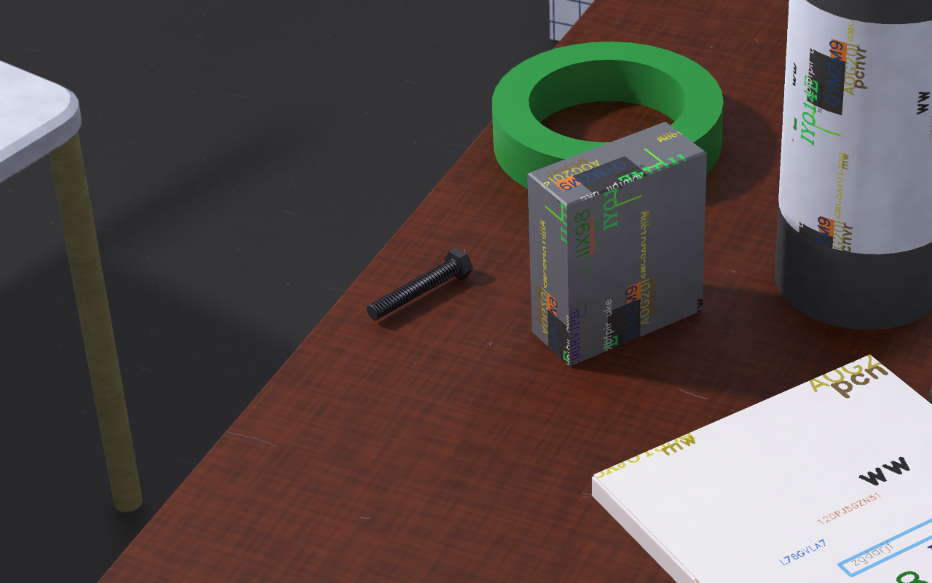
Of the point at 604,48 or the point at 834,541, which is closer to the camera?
the point at 834,541

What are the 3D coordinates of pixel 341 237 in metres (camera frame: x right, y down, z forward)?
(-0.144, -0.062, 2.495)

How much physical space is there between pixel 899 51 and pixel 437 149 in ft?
5.899

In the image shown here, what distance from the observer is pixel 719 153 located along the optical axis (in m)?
1.047

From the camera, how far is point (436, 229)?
1009 millimetres

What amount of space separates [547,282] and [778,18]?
30.9 centimetres

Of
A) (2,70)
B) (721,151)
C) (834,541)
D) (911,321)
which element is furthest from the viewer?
(2,70)

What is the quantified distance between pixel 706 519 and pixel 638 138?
173mm

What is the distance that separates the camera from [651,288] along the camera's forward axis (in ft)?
3.032

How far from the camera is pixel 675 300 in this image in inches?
36.86

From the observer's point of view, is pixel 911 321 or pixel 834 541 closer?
pixel 834 541

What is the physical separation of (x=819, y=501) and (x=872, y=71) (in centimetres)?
17.1

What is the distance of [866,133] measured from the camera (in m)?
0.877

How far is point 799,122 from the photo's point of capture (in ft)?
2.941

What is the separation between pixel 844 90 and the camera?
869 mm

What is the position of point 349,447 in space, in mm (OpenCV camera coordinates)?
(-48, 64, 886)

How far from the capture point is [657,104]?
42.61 inches
